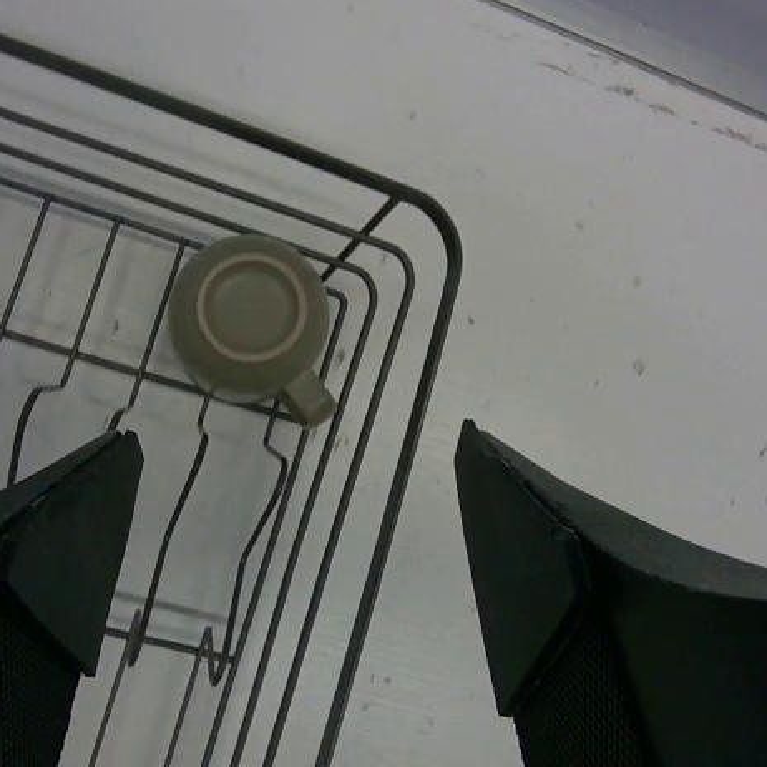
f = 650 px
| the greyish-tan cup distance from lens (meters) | 0.233 |
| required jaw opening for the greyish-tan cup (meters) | 0.057 |
